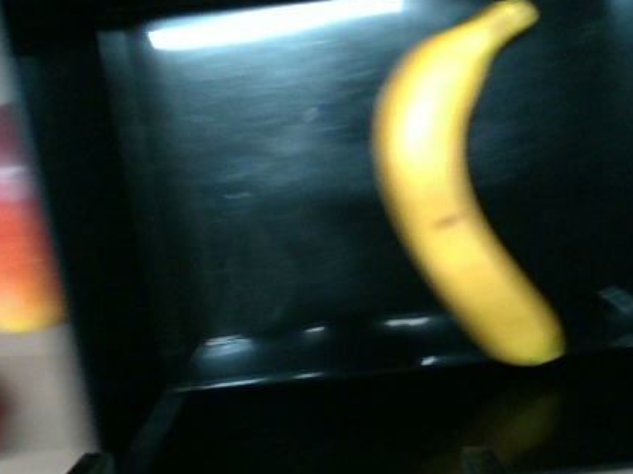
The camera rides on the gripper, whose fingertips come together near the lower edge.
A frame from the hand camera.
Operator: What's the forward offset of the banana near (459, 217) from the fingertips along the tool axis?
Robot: Approximately 0.130 m
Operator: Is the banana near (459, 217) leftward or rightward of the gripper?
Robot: Right
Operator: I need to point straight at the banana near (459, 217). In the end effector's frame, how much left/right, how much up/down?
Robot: Right 0.074 m, up 0.063 m
